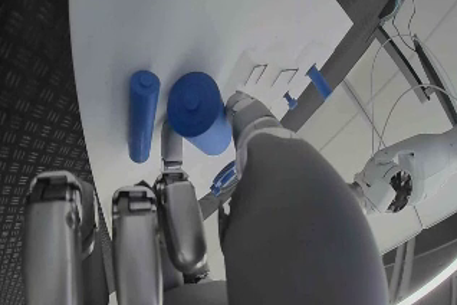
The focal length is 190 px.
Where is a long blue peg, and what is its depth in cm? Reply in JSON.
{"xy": [144, 114], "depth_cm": 8.6}
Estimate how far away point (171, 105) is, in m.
0.108
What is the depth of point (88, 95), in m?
0.072
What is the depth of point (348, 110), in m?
1.315
